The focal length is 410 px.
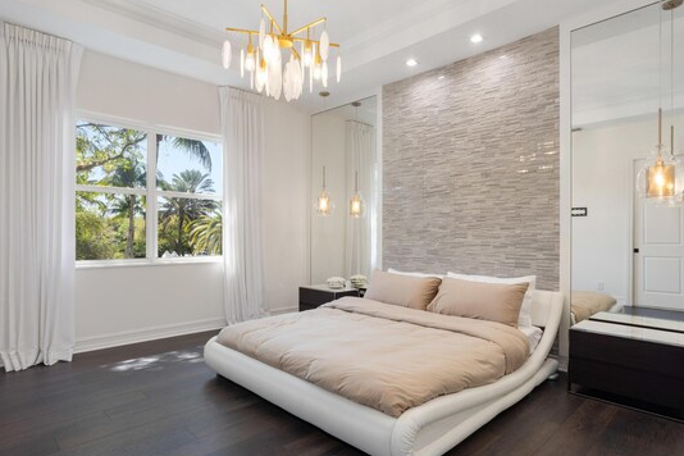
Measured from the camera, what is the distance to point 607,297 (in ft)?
10.0

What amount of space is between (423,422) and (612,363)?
5.25 feet

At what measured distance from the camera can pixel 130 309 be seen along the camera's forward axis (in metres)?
4.31

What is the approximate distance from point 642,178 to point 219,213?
14.0 ft

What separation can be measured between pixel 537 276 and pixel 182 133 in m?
4.01

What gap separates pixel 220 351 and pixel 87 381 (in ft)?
3.48

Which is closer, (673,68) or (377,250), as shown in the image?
(673,68)

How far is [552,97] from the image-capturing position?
3.38m

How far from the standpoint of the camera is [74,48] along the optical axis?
12.7ft

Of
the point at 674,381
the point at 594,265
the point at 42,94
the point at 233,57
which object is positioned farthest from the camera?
the point at 233,57

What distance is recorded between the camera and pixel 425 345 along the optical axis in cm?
258

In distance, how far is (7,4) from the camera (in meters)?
3.30

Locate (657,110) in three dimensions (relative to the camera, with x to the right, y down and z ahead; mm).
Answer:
(2197, -815, 2786)

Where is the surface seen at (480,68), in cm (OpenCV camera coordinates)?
(133, -152, 389)

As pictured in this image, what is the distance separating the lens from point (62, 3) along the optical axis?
11.2 ft

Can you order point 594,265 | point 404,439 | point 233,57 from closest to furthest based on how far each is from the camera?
point 404,439
point 594,265
point 233,57

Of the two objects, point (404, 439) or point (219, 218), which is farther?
point (219, 218)

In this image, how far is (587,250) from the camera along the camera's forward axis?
10.4 ft

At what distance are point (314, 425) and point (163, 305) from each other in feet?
9.18

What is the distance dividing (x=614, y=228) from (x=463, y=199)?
1.32 metres

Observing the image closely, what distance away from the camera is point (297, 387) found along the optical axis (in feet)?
7.88

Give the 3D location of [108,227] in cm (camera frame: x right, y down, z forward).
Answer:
(-237, -1, 431)
